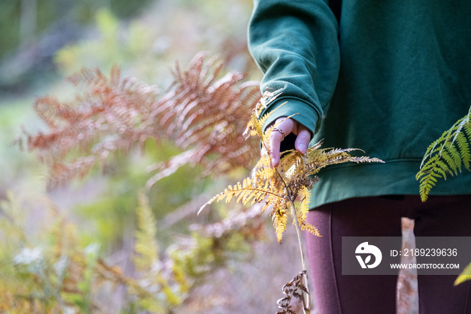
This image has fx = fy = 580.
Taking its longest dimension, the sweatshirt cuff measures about 8 centimetres.
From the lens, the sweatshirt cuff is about 90 centimetres away.
